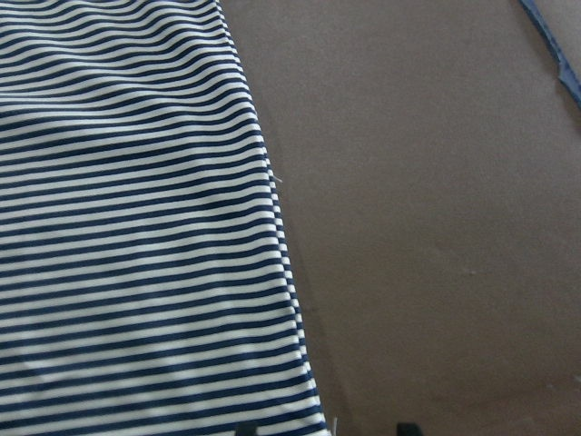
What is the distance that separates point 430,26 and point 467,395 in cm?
19.2

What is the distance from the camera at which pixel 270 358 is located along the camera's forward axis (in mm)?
173

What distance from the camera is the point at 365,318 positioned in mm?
183

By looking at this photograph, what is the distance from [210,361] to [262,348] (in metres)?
0.02

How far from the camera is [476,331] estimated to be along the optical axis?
181mm

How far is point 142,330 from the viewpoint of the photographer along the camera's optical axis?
17.8cm

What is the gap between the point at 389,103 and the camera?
0.22 meters

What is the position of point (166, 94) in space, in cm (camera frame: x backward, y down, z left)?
(-21.8, -6.4, 6.5)

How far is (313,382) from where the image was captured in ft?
0.55

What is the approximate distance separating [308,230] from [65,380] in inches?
4.73

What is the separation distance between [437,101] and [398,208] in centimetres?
6.5

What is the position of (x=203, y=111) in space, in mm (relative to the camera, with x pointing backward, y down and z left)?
(-215, -54, 45)

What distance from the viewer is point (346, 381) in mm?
174

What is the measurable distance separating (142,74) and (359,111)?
0.383ft

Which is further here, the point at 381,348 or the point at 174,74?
the point at 174,74

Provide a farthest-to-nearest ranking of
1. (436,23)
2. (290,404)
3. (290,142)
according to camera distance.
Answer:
(436,23) > (290,142) > (290,404)

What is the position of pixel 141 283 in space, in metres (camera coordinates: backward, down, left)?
(-0.185, 0.030, 0.066)

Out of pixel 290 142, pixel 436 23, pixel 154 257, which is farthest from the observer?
pixel 436 23

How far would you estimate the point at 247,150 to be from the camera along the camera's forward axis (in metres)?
0.20

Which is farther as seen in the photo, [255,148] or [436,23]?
[436,23]

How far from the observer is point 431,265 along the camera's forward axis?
190 millimetres

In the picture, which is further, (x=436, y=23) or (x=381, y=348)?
(x=436, y=23)

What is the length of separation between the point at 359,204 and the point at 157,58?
13.5 centimetres
